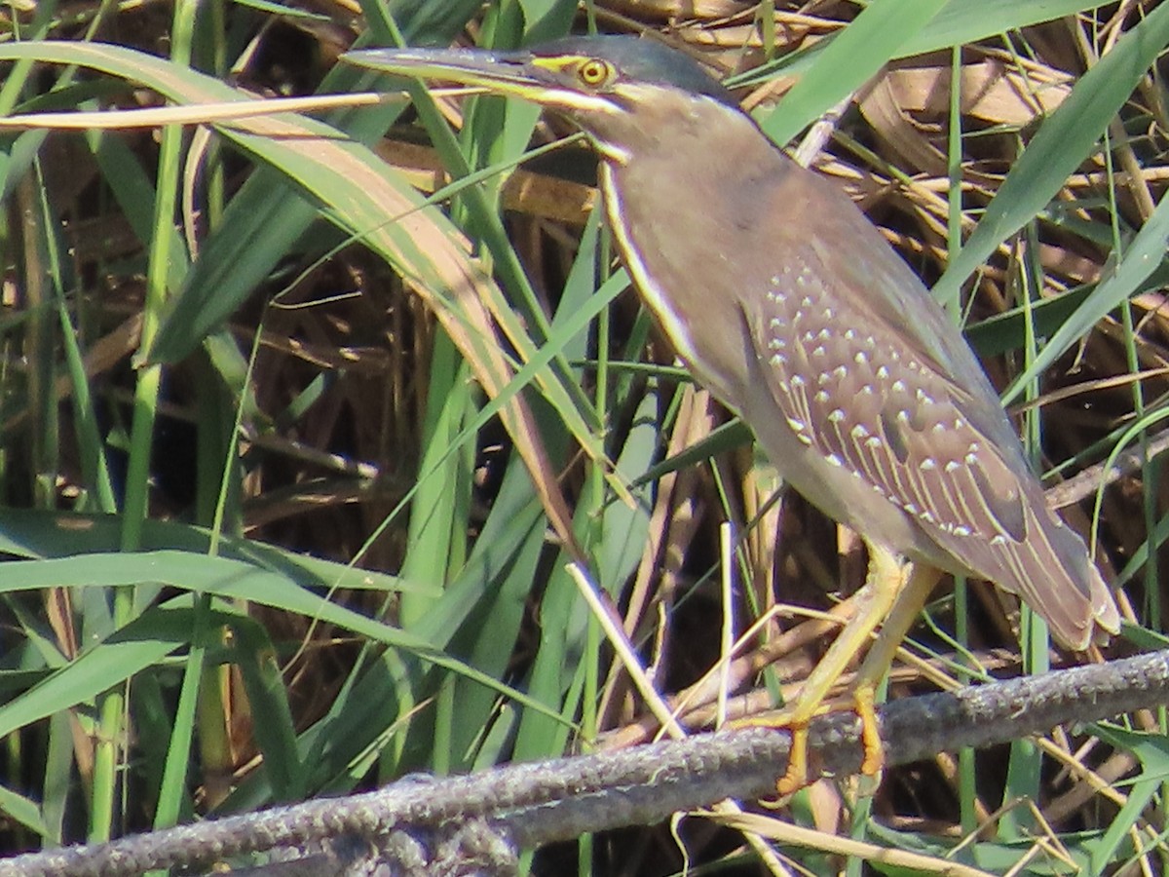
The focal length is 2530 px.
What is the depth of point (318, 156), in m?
0.648
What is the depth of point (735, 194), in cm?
73.8
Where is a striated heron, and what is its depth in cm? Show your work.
Pixel: (806, 346)
Opposite edges: (566, 42), (1069, 644)
Size in the image = √((1069 - 566)² + (644 - 42)²) = 784 px
Actual size ≈ 22.5 cm
Distance from the camera = focal length × actual size / size in the image = 2530 × 22.5 / 784 = 72.6 cm
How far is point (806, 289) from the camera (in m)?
0.733
